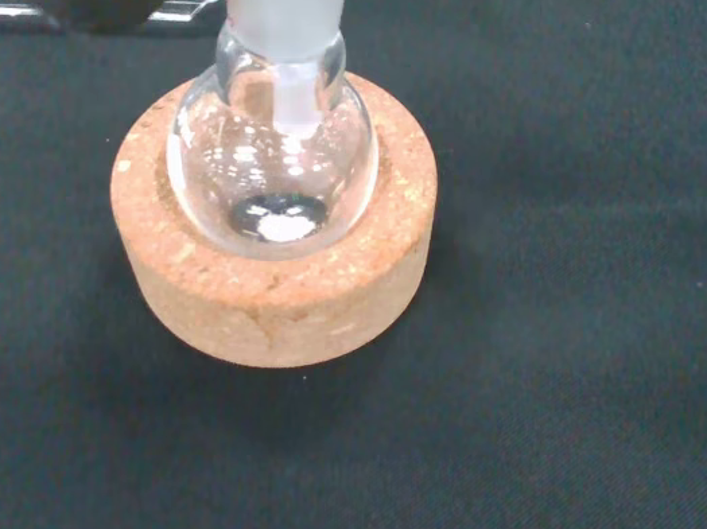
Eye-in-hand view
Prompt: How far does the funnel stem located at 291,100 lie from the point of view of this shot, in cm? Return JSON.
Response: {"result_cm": 17.0}

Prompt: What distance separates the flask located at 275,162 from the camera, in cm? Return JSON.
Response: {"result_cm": 17.7}

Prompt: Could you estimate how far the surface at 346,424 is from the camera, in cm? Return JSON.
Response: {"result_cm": 19.0}

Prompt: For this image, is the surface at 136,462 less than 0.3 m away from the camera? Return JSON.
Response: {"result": true}

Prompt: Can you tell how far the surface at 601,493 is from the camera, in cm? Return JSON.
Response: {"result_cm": 18.4}

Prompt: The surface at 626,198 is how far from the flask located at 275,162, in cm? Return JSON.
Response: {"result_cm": 10.8}

